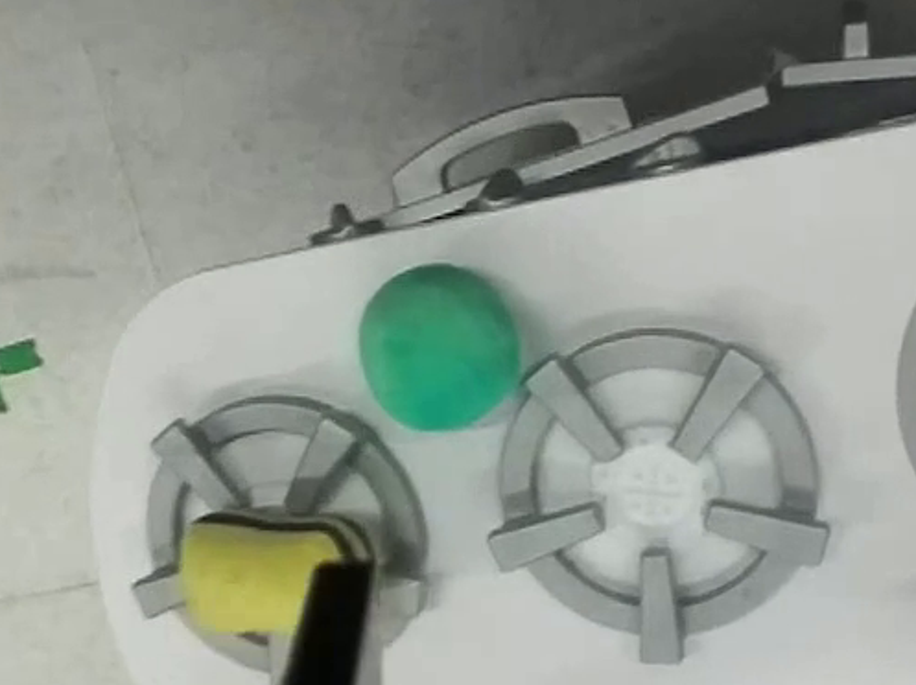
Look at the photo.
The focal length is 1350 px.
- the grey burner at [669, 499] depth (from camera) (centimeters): 58
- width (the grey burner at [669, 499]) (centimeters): 14
